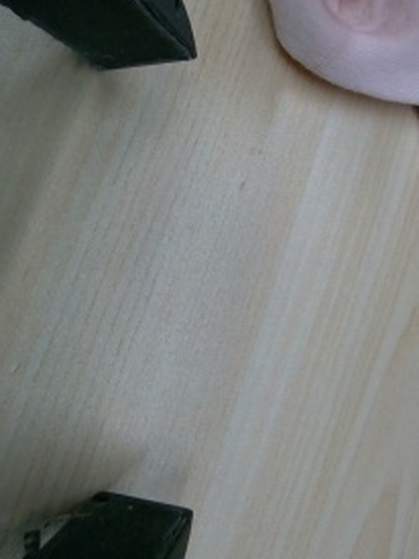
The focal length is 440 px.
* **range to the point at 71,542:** 3.1 inches
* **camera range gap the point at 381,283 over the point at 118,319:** 1.4 inches
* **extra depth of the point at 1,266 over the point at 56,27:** 0.8 inches
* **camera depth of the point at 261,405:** 4.7 inches
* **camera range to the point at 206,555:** 4.5 inches
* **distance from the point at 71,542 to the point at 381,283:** 4.1 inches
